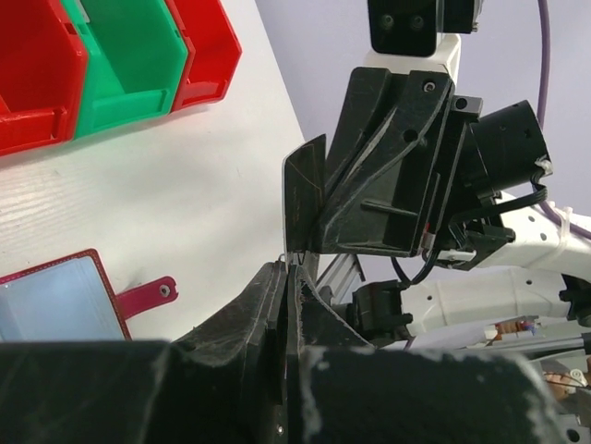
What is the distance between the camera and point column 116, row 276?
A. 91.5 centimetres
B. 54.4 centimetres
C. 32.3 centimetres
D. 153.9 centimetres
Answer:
C
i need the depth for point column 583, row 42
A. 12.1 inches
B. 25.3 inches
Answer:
B
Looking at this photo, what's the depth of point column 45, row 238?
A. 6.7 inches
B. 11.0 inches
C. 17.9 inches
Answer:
B
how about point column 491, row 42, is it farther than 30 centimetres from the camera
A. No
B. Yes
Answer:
B
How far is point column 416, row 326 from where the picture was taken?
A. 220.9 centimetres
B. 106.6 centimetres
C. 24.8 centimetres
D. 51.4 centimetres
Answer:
D
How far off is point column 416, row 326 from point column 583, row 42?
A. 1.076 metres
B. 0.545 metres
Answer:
B
